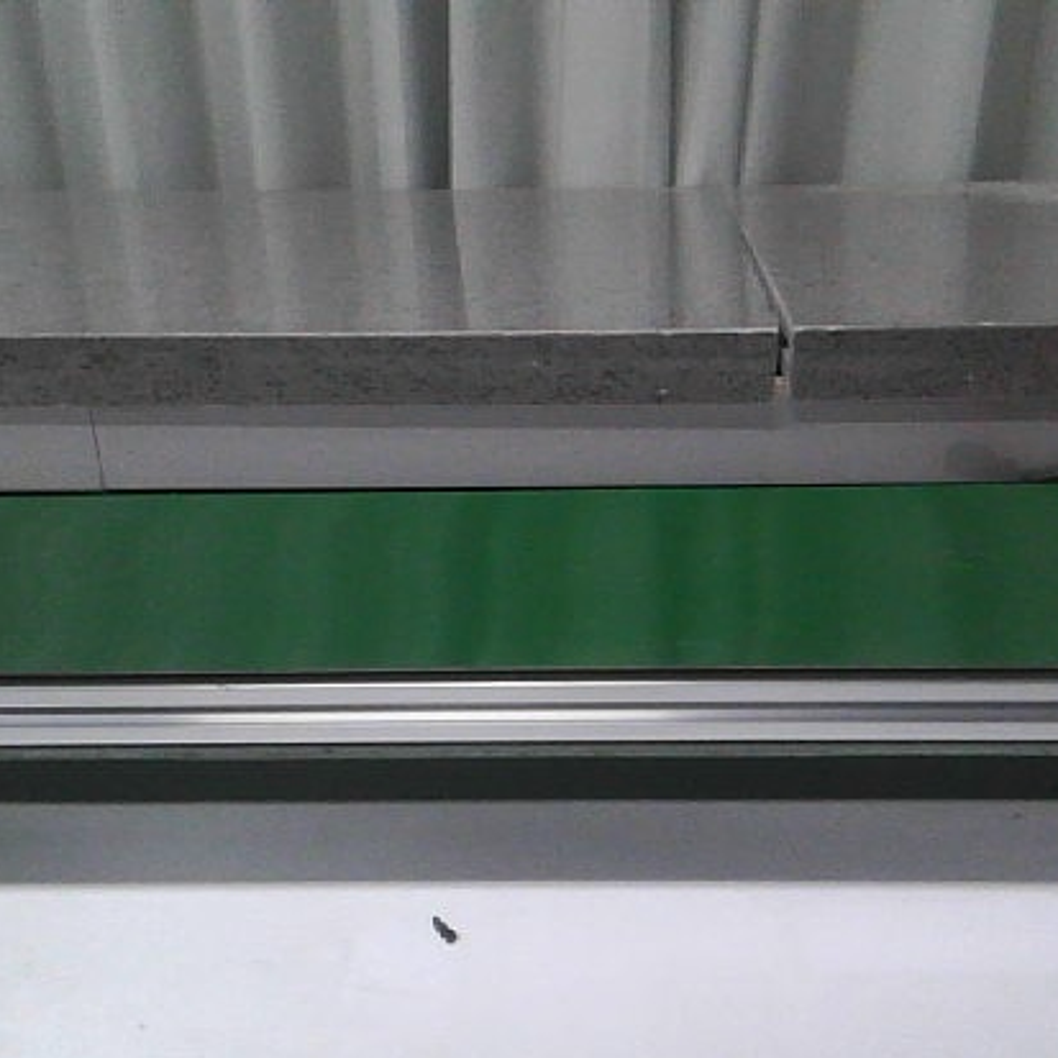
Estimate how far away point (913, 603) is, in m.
0.393
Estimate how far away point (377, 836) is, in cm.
40.4
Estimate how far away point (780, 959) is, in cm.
35.0
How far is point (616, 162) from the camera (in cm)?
120.3
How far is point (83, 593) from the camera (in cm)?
41.4
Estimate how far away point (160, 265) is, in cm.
129.7
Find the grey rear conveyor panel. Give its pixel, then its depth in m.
(283, 447), 0.689 m
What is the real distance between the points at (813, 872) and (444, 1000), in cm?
12.0
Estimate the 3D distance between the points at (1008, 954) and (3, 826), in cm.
31.5
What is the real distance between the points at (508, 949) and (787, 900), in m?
0.084
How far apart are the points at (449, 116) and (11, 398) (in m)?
0.655
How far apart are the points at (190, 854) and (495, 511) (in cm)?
16.5
